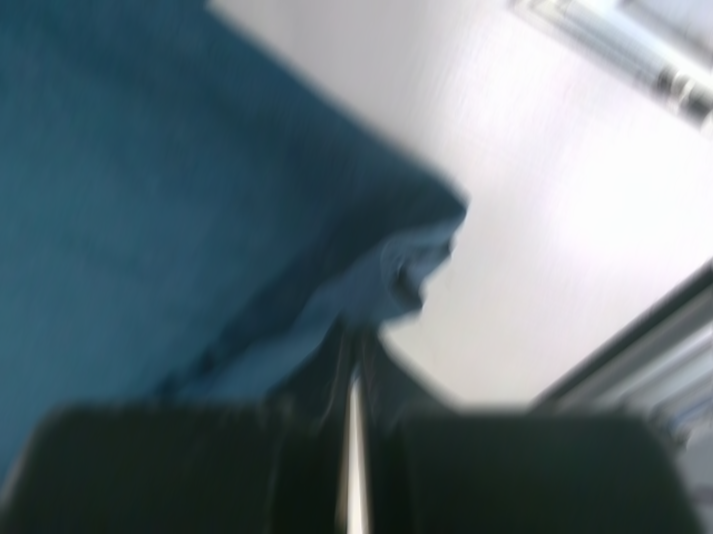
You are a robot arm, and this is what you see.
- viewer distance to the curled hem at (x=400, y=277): 158 mm
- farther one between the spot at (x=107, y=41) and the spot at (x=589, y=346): The spot at (x=589, y=346)
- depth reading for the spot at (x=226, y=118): 170 mm
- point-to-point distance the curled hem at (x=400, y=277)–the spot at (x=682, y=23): 135 mm
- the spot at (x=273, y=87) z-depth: 162 mm
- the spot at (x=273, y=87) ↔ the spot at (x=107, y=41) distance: 59 mm
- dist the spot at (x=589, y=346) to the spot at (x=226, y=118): 227 mm
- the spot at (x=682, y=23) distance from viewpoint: 154 mm
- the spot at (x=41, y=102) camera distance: 167 mm
